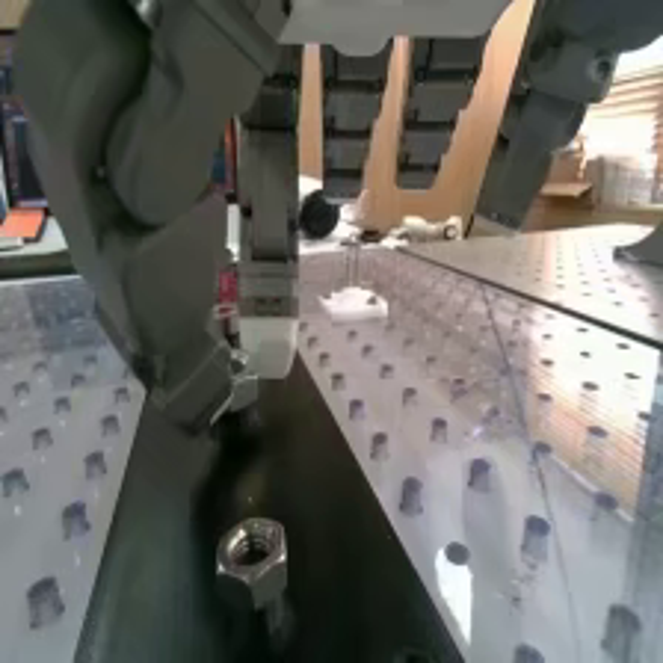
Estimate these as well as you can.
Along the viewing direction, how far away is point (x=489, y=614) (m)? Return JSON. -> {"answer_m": 0.088}
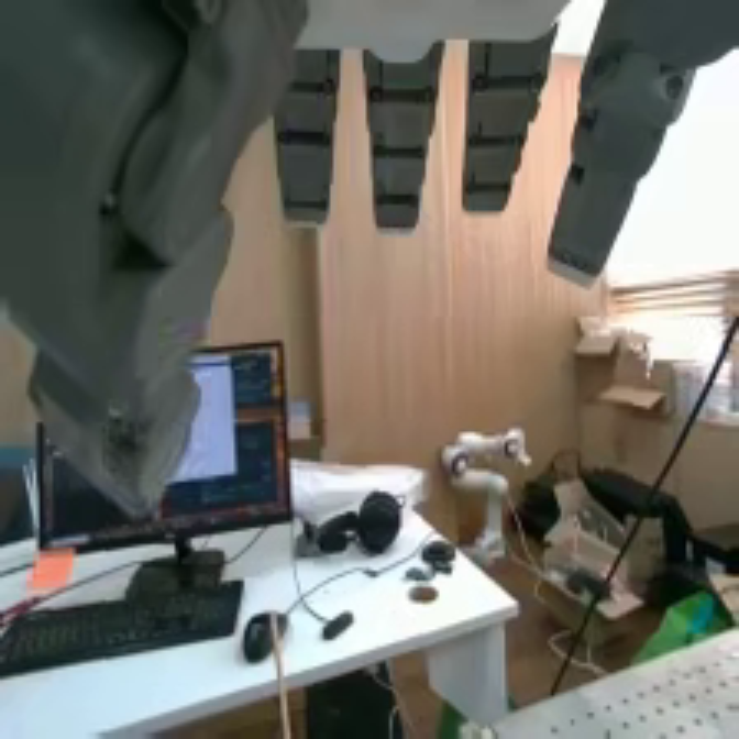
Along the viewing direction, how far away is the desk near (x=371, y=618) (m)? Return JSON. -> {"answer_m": 0.837}
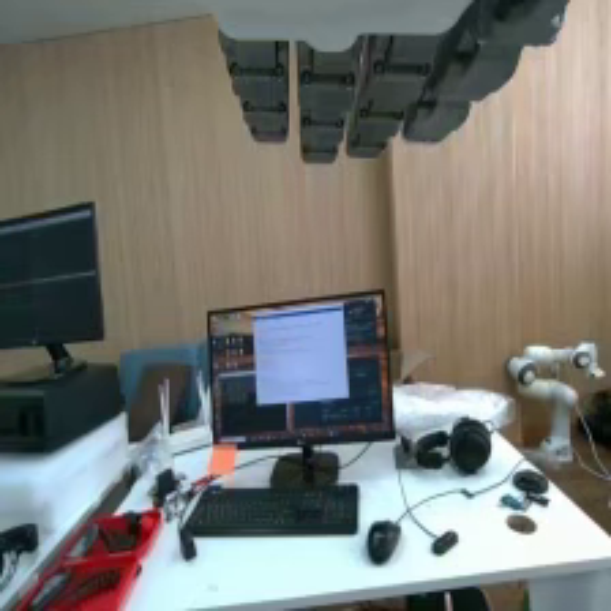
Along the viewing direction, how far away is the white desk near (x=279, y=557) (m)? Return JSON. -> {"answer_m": 0.823}
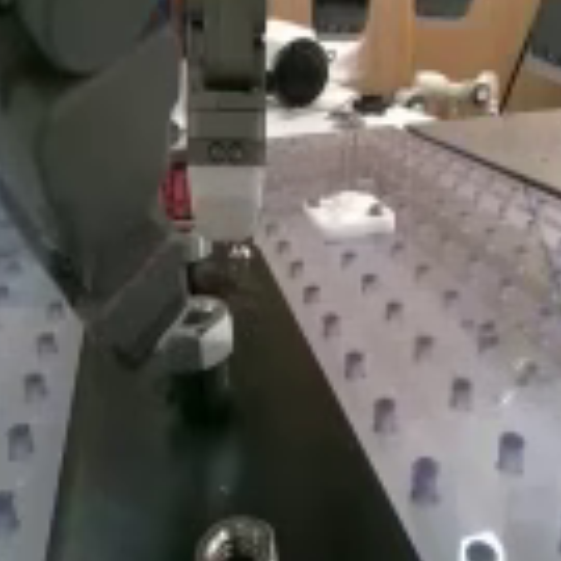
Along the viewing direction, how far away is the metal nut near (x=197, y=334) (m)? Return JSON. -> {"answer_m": 0.150}
